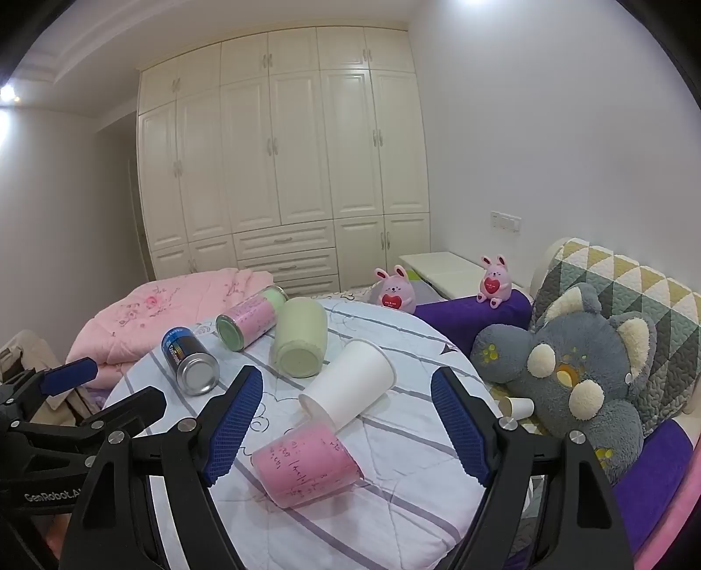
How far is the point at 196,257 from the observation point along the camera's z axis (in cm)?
192.8

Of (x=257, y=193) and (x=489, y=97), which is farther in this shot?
(x=257, y=193)

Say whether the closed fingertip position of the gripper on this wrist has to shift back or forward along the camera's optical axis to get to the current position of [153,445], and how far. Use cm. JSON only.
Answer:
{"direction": "back", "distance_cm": 6.6}

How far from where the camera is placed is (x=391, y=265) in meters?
2.194

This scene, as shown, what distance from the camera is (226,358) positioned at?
15.51 inches

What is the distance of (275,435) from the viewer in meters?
0.251

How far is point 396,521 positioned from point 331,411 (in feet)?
0.381

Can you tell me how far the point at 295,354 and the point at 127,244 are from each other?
11.577 feet

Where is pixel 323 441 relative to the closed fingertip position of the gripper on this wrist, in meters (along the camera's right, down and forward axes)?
(-0.016, 0.064, 0.046)

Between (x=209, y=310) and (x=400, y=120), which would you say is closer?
(x=209, y=310)

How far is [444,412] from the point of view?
10.0 centimetres

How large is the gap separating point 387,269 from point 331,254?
487mm

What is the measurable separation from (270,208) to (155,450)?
204.2cm

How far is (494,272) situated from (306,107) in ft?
5.864

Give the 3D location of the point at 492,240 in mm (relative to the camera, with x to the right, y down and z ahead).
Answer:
(824, -334, 1323)

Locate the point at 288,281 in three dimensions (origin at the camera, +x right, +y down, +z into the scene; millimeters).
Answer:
(-450, -152, 2112)

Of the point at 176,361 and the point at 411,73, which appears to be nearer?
the point at 176,361

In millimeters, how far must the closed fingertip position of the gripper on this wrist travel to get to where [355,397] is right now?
132

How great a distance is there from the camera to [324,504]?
0.175 m

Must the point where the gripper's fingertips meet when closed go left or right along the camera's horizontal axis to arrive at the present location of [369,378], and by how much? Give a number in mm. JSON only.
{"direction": "right", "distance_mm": 24}

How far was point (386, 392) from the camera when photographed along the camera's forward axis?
0.302m

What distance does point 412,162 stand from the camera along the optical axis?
1.909 m

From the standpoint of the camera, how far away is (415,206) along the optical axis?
204.5 centimetres

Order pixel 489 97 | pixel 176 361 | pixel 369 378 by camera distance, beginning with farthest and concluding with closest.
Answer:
pixel 489 97 > pixel 176 361 > pixel 369 378

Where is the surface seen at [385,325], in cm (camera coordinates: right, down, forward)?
(6.8, 4.1, 45.0)

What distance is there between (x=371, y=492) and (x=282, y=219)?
6.512 ft

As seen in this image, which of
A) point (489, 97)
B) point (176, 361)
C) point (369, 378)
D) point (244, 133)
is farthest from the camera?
point (244, 133)
